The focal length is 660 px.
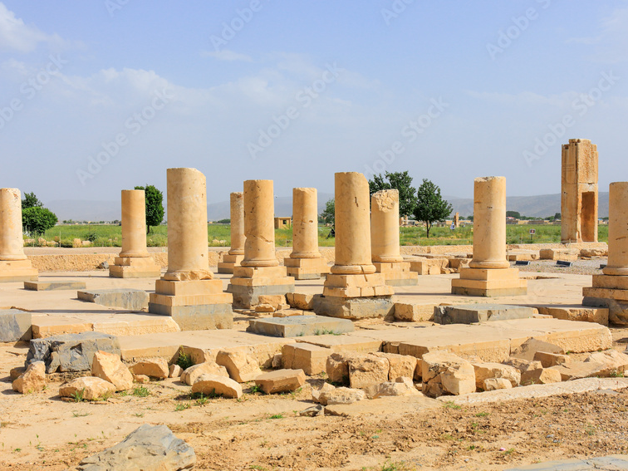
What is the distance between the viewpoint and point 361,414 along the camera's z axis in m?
5.67

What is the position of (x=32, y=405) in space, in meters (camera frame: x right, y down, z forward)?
(-2.66, 1.62, 6.36)

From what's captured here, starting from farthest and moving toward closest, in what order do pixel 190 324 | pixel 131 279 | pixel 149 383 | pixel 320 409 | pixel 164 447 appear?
1. pixel 131 279
2. pixel 190 324
3. pixel 149 383
4. pixel 320 409
5. pixel 164 447

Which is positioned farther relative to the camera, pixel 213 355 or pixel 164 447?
pixel 213 355

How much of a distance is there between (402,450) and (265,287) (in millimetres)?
9692

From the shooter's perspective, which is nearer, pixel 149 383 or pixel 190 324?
pixel 149 383

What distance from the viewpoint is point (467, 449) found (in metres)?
4.75

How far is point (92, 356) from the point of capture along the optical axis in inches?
299

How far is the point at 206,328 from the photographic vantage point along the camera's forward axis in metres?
10.6

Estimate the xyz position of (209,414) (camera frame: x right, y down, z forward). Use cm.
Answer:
(-95, 164, 606)

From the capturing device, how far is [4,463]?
4.69m

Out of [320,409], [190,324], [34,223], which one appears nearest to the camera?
[320,409]

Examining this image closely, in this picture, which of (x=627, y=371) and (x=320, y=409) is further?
(x=627, y=371)

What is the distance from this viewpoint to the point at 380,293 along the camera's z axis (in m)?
12.4

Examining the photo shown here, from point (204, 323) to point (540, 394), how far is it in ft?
19.2

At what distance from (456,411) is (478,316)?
4.56m

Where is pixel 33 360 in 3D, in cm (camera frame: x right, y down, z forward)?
(-314, 141, 753)

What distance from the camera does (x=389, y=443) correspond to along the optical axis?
4902 millimetres

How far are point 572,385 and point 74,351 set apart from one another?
5459 millimetres

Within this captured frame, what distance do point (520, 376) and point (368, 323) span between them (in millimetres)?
4917

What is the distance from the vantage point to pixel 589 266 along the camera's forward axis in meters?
24.5

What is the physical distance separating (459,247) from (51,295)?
21.8 metres

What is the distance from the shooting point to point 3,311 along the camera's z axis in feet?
31.4
